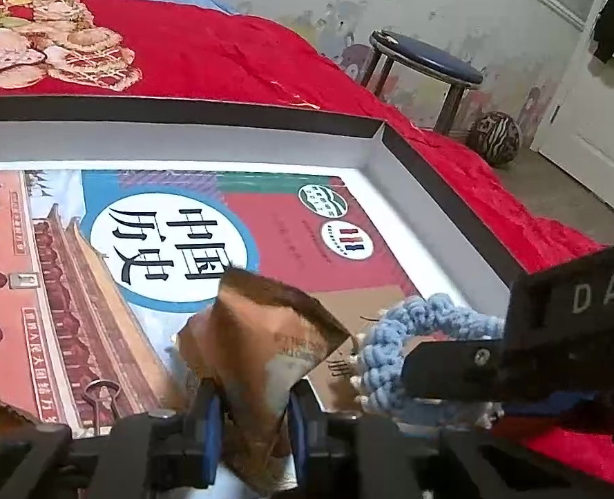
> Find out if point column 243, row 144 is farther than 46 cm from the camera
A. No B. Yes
A.
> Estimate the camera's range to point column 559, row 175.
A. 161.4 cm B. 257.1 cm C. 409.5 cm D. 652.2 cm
B.
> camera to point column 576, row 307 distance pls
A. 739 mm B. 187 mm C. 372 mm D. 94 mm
D.
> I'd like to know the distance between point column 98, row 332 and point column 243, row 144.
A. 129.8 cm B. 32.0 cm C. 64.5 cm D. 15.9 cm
D.
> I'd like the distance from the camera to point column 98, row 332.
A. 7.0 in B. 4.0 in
A.
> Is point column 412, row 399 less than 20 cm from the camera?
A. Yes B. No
A.
